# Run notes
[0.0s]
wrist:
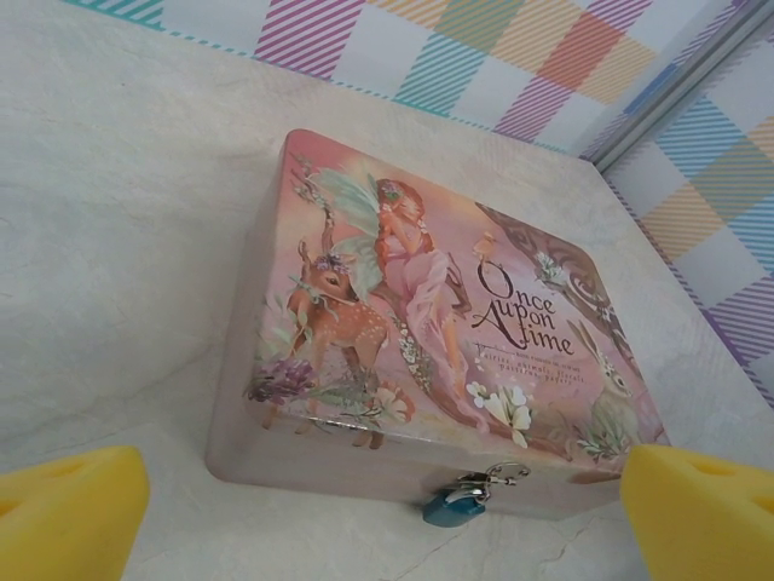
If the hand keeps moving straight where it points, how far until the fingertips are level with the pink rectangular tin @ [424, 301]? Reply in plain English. Along the tool axis, the pink rectangular tin @ [424, 301] sits beyond the tool tip by 14 centimetres.
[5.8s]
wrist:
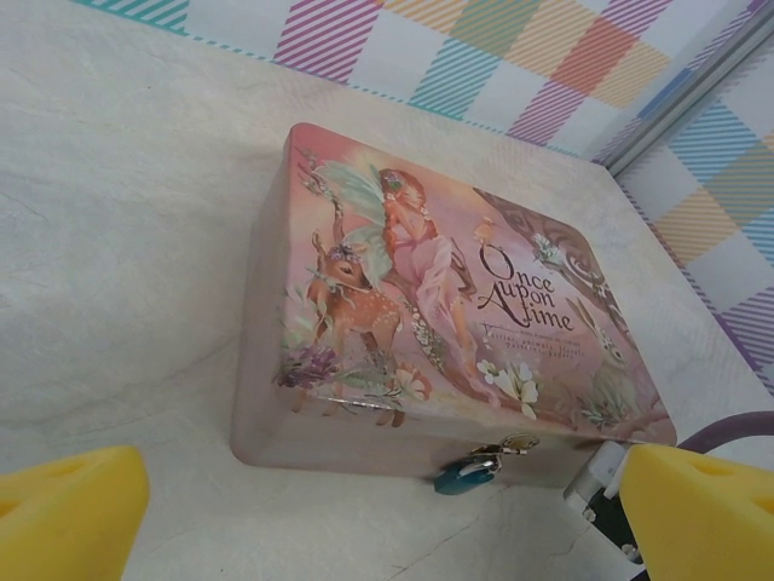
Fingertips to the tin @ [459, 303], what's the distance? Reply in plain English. The separation between the fingertips and the tin @ [459, 303] measures 17 centimetres.
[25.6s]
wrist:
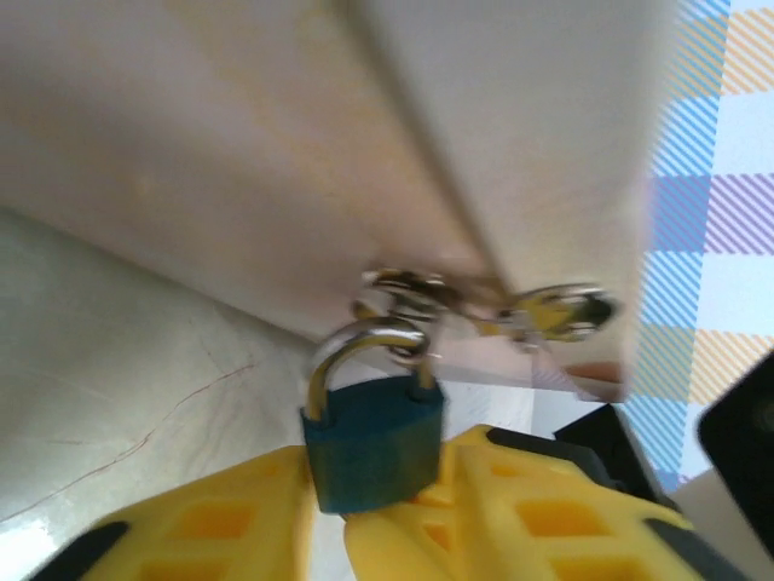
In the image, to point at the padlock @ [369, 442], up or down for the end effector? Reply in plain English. The gripper, to aim squarely at the padlock @ [369, 442], must move in the image up.
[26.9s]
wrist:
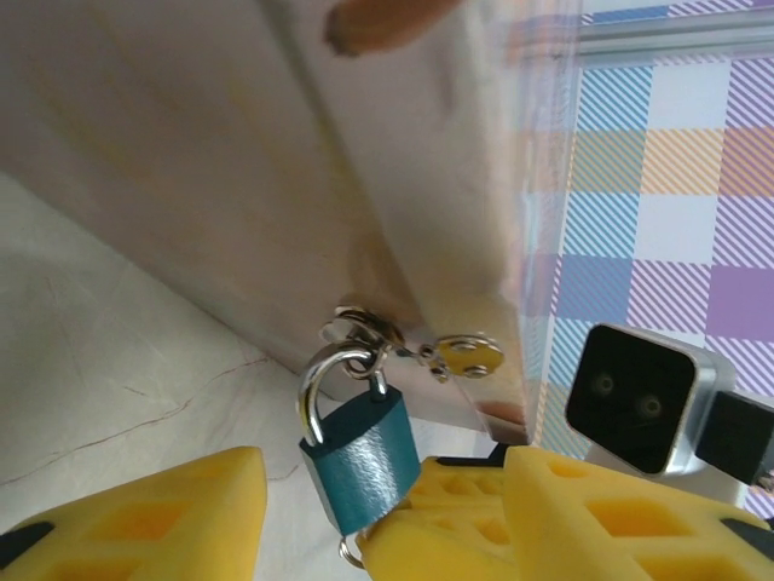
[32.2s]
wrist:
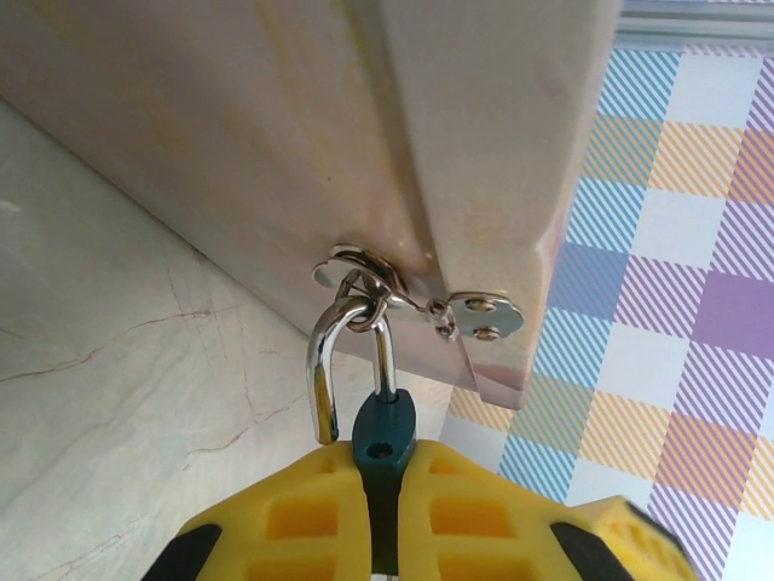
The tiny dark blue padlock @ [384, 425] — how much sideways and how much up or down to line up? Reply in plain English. In the wrist camera view, aligning the jaws with the tiny dark blue padlock @ [384, 425] takes a move of 0 centimetres right and 1 centimetre up.
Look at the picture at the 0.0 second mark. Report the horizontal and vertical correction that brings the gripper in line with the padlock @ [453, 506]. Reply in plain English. To aim the arm at the padlock @ [453, 506], jog it 4 centimetres right and 12 centimetres down.
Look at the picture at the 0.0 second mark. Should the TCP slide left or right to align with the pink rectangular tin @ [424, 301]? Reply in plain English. Relative to the gripper, the pink rectangular tin @ [424, 301] is on the right.
